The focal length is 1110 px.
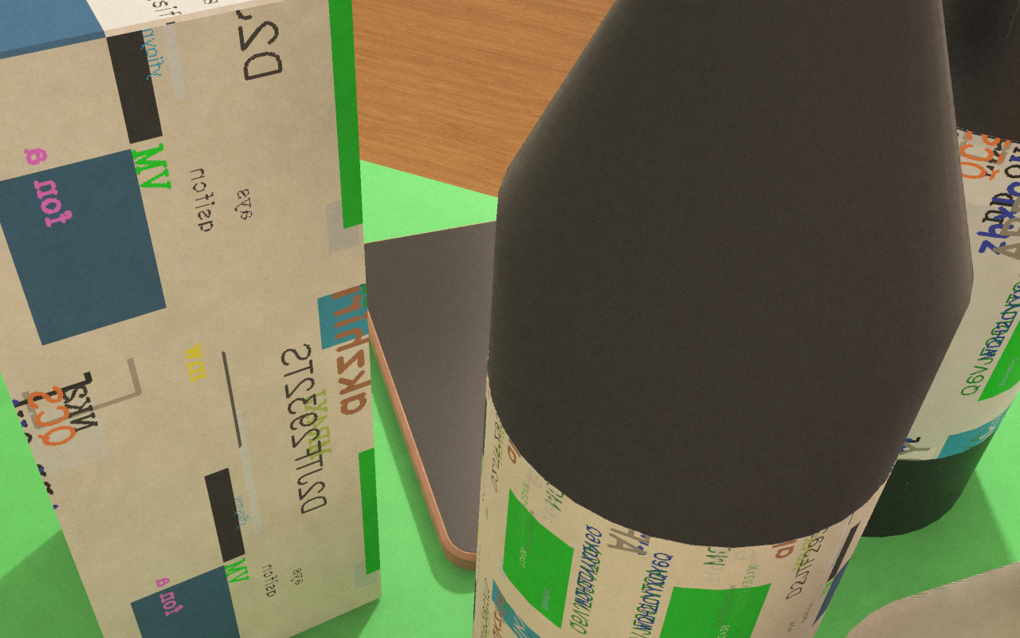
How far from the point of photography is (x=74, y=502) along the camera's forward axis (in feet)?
0.804

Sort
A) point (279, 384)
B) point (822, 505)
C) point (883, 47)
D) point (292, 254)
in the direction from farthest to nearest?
point (279, 384), point (292, 254), point (822, 505), point (883, 47)

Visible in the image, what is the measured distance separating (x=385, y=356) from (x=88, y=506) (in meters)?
0.160

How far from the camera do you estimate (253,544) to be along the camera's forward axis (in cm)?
28.7

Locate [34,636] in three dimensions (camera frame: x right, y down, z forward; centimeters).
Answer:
(-13.8, 9.2, 32.1)

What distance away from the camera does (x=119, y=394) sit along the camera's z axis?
23.1 centimetres

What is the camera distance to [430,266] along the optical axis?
434 millimetres

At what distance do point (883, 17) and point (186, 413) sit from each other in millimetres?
171

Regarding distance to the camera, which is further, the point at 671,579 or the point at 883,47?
the point at 671,579

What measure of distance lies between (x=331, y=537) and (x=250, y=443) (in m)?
0.052

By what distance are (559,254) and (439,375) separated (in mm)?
238

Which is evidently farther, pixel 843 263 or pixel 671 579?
pixel 671 579

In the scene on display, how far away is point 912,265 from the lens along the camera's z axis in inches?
5.93

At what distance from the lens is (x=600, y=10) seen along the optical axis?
221.8 centimetres

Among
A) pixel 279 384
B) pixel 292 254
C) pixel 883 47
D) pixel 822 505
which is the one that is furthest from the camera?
pixel 279 384

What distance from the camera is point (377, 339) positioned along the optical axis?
1.327ft

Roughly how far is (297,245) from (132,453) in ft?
0.201

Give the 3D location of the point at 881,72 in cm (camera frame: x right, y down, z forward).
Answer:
(4.6, -3.1, 13.7)

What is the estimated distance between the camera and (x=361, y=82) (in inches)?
78.07

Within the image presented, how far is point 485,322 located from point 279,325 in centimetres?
17.6

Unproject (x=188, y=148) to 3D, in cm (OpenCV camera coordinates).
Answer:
(-5.9, -3.1, 20.2)

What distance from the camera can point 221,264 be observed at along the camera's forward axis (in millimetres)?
223
